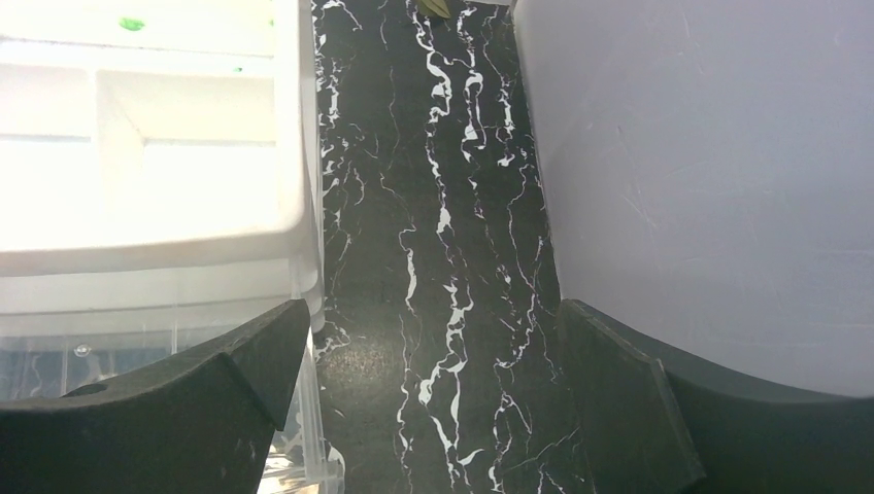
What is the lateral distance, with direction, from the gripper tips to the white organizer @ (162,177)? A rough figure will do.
It's 11 centimeters left.
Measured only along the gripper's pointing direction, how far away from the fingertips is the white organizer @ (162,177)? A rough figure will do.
Around 6 centimeters to go.
